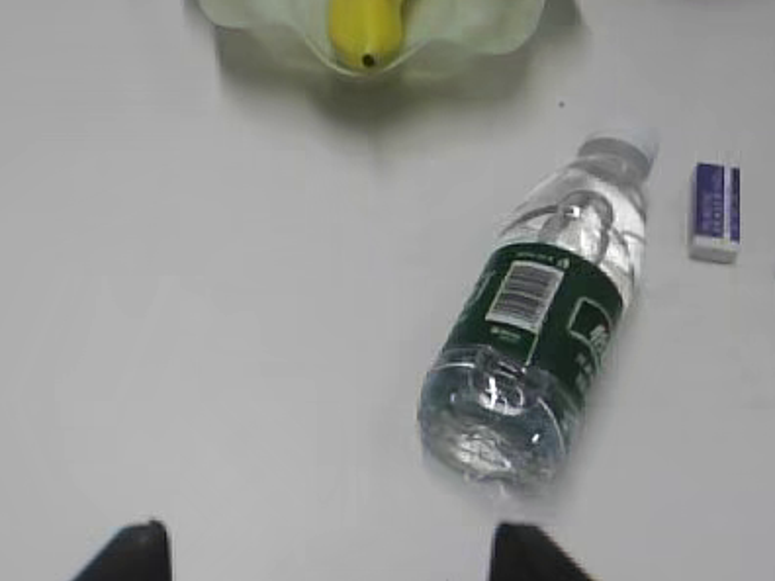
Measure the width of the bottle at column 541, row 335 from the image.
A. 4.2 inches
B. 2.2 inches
B. 2.2 inches
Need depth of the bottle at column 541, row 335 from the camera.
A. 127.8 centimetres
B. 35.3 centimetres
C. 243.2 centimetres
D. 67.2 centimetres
B. 35.3 centimetres
